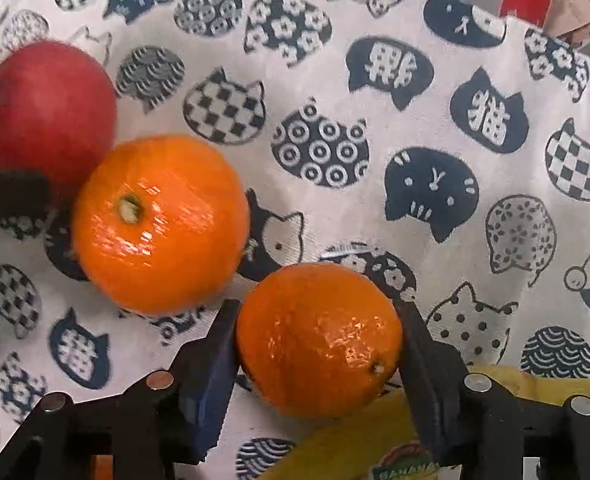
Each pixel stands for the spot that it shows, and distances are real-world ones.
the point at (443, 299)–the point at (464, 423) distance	81 mm
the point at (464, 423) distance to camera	66 mm
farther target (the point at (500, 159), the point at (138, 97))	the point at (138, 97)
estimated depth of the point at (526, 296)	136 mm
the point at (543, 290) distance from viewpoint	136 mm
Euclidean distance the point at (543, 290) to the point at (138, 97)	210 mm
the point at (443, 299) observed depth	142 mm
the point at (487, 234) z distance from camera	141 mm
